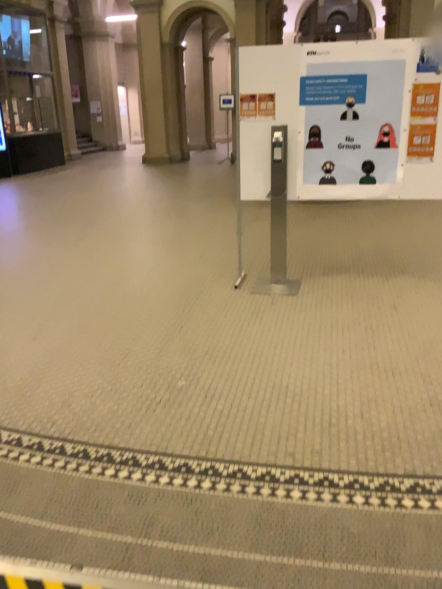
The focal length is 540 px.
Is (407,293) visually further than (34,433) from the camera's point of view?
Yes

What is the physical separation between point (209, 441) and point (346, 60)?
10.2ft

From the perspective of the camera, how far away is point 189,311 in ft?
13.7

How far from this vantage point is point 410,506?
7.00ft

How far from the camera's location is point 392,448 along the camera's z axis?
8.15 ft

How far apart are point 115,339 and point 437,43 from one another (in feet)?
10.6

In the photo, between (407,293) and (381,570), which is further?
(407,293)

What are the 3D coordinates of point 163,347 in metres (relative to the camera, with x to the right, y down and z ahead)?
(-0.38, 0.35, 3.62)

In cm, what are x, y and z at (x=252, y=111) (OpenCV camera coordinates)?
(26, -148, 434)

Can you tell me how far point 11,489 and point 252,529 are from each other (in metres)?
1.05

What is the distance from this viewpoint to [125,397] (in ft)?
9.84

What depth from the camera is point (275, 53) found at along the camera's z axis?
13.7 ft

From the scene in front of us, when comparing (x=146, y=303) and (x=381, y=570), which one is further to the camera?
(x=146, y=303)

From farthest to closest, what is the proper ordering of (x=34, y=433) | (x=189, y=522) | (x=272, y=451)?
(x=34, y=433) > (x=272, y=451) > (x=189, y=522)

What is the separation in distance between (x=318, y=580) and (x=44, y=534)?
1.02 m

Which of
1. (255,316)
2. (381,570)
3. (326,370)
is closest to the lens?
(381,570)

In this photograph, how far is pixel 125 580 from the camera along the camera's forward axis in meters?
1.83

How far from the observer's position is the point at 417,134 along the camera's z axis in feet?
13.7

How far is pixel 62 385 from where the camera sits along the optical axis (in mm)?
3156

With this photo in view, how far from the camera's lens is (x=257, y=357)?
11.3 feet

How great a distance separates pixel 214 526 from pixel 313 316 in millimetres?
2254

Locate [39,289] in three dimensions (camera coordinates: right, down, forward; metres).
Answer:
(-1.57, -0.05, 4.67)

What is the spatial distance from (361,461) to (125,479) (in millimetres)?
1046
